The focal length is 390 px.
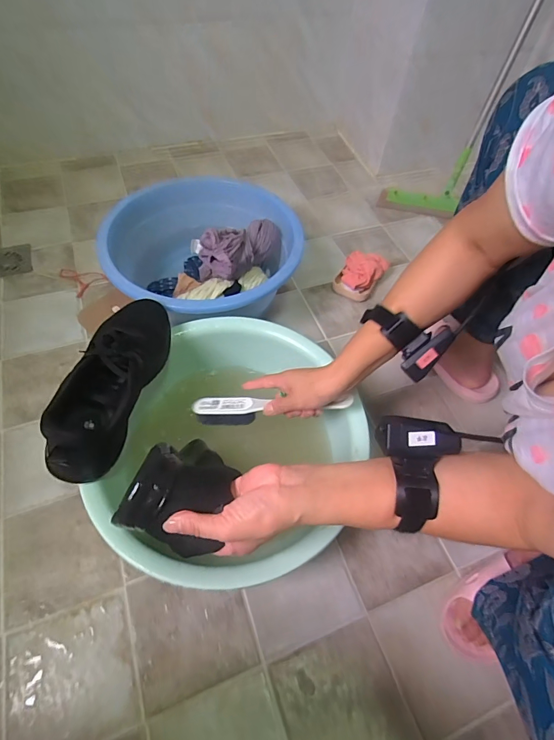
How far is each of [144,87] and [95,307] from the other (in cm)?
67.5

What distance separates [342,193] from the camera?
111.7 cm

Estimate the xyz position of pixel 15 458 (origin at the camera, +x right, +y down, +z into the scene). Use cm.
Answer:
(-42.7, 14.5, 63.2)

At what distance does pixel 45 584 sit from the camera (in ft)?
1.775

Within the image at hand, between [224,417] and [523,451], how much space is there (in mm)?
368

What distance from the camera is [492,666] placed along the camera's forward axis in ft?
1.653

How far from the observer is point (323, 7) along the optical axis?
3.591ft

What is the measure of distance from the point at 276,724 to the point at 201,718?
0.091 m

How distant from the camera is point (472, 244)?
401 millimetres

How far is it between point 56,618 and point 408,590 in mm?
489

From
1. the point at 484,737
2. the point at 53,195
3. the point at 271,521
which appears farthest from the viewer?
the point at 53,195

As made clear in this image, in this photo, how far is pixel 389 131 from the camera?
1.077 metres

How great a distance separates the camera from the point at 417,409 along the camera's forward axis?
0.741 m

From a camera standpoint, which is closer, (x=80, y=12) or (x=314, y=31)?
(x=80, y=12)

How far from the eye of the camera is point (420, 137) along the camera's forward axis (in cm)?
111.6

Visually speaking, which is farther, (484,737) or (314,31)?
(314,31)

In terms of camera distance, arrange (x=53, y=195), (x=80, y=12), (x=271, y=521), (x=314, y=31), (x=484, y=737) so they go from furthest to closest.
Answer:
(x=314, y=31) > (x=53, y=195) > (x=80, y=12) > (x=484, y=737) > (x=271, y=521)

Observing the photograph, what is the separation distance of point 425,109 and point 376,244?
430 millimetres

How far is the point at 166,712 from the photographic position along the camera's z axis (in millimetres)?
475

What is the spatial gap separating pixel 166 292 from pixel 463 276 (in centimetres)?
54.9

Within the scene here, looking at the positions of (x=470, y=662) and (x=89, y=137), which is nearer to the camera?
(x=470, y=662)

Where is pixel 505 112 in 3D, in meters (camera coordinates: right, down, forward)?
(0.263, -0.296, 0.446)

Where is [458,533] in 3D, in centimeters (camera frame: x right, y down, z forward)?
(15.9, 14.3, 34.0)
